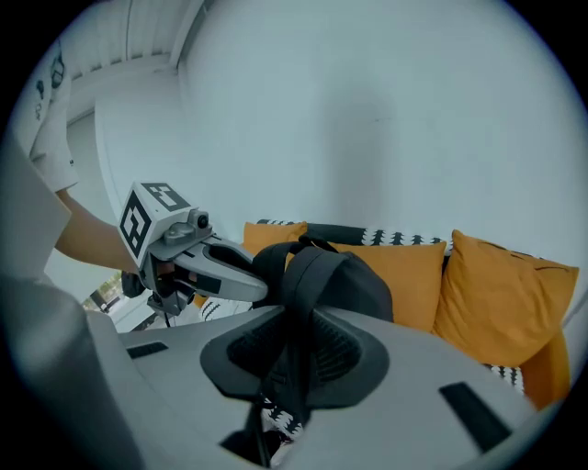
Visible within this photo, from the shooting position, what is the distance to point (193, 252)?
0.138 m

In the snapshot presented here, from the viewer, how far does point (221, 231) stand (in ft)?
4.855

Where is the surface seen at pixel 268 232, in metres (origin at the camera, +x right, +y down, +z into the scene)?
(-0.140, -0.018, 0.746)

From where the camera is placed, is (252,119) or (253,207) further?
(253,207)

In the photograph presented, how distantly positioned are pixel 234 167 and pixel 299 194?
0.585 meters

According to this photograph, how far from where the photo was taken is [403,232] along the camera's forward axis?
1.444 feet

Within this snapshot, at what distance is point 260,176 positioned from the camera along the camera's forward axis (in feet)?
2.623

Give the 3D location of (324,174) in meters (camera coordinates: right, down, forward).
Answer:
(0.127, -0.258, 0.552)

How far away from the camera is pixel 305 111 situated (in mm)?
458

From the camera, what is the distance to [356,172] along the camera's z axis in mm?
467

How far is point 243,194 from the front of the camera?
981 mm

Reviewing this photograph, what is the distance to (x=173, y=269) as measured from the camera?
0.124 meters

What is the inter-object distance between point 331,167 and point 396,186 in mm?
257

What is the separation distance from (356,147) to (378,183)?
15.2 centimetres

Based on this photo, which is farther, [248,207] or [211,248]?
[248,207]

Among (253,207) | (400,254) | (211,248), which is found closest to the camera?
(211,248)

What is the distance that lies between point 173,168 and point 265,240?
1.653m
